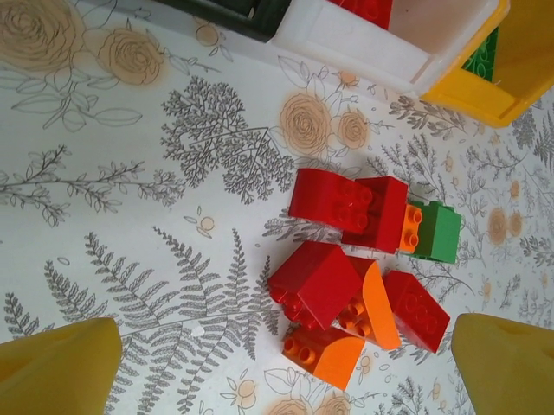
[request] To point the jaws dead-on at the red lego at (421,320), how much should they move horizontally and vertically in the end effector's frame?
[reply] right 0.102 m and down 0.109 m
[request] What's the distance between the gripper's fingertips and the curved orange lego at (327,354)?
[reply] 0.109 m
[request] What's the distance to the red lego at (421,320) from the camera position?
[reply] 0.246 m
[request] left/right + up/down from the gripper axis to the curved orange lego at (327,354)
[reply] right 0.025 m and down 0.084 m
